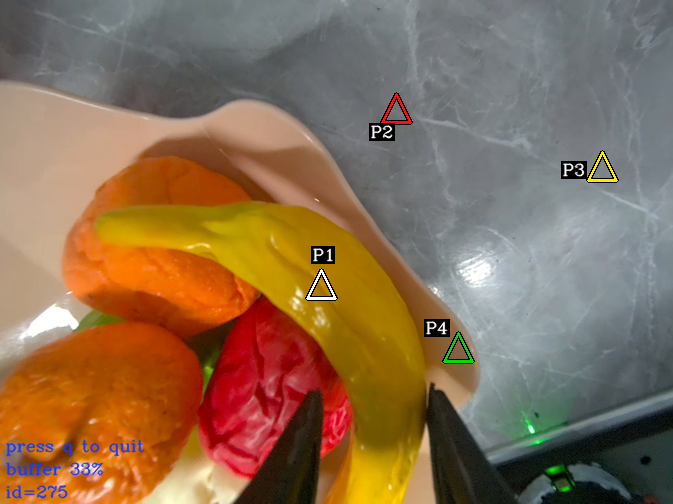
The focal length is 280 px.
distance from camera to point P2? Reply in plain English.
The camera is separated from point P2 by 14.1 cm.
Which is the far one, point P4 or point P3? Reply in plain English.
Between point P3 and point P4, the one that lies farther from the camera is point P3.
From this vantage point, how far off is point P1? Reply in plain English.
Relative to the camera, point P1 sits at a depth of 7.7 cm.
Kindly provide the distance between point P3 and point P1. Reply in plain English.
The estimated distance from point P1 to point P3 is 15.6 cm.
